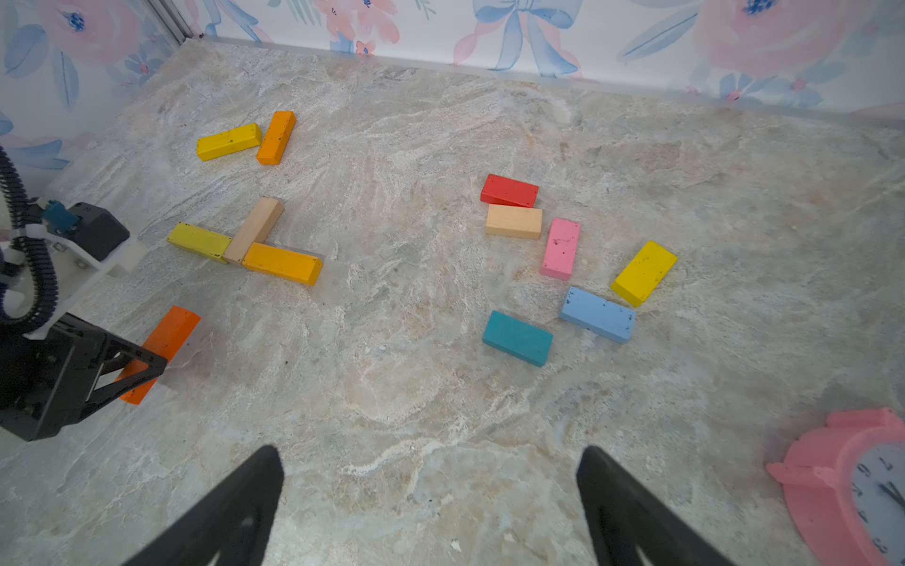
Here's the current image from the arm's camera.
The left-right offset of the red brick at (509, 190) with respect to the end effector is 87 millimetres right.
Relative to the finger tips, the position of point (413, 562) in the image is lower.
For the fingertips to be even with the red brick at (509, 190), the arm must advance 316 millimetres.
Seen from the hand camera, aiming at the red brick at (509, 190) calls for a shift up.
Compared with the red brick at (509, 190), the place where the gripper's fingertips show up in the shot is lower.
